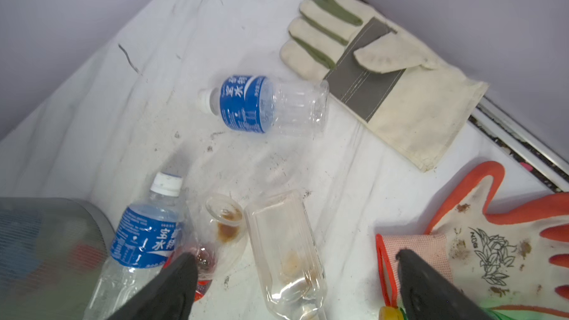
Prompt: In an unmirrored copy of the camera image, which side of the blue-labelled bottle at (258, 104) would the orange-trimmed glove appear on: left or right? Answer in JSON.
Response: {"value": "right"}

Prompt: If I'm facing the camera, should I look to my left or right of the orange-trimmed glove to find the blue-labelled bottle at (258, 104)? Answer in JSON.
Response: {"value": "right"}

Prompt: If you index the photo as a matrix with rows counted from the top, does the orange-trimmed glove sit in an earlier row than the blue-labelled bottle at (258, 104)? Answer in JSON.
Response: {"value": "no"}

